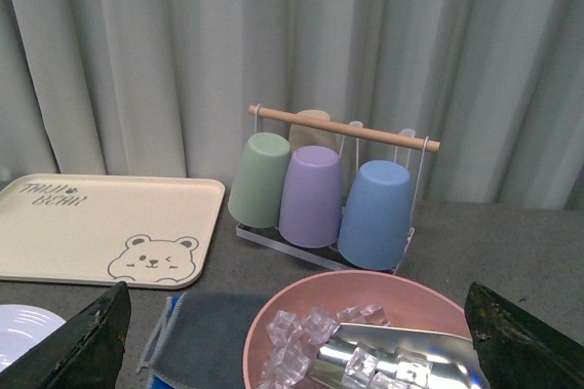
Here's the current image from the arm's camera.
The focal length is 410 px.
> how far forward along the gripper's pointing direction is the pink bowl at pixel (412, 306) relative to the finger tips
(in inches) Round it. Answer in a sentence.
The forward distance from the fingertips along the gripper's axis to the pink bowl is 8 inches.
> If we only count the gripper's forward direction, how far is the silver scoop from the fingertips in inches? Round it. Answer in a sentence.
The silver scoop lies ahead of the gripper tips, along the gripper axis, by 5 inches.
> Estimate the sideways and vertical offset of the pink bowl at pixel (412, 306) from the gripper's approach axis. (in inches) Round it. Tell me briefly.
Go 5 inches right and 8 inches down.
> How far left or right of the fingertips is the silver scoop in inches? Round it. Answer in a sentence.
The TCP must translate sideways to align with the silver scoop, by 5 inches right.
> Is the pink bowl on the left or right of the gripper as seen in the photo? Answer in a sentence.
To bring the tool in line with the pink bowl, nudge it right.
